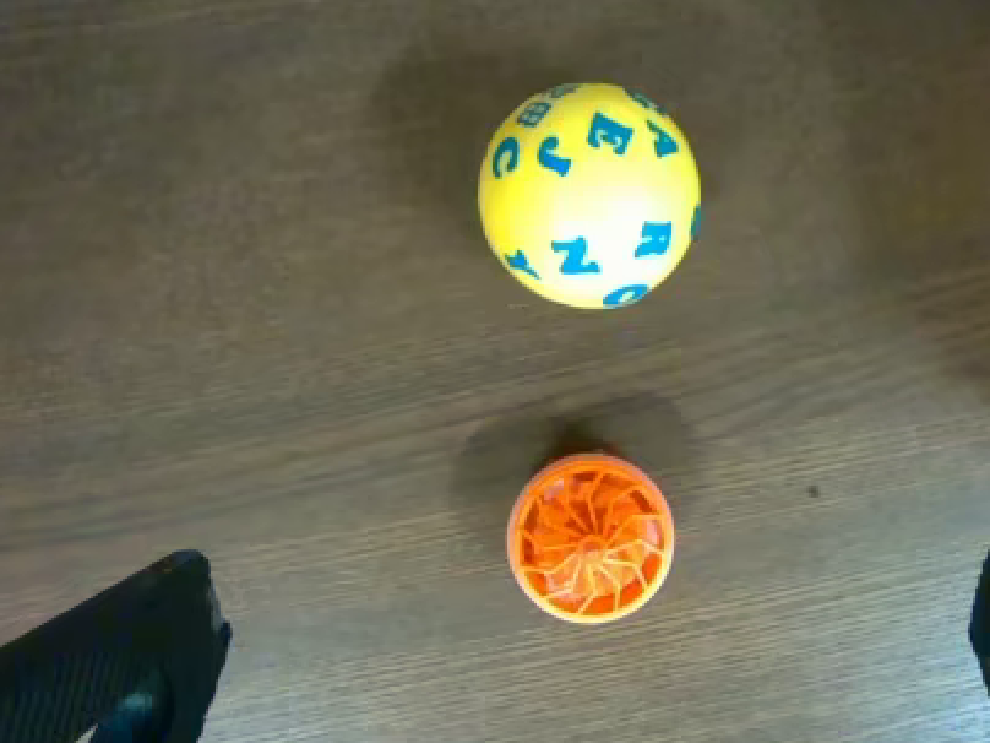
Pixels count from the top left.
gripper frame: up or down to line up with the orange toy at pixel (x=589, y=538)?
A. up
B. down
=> B.
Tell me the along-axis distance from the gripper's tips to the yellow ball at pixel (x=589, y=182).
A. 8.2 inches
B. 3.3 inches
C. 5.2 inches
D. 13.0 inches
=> C.
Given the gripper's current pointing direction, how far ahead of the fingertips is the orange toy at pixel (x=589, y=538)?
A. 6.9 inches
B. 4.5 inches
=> B.
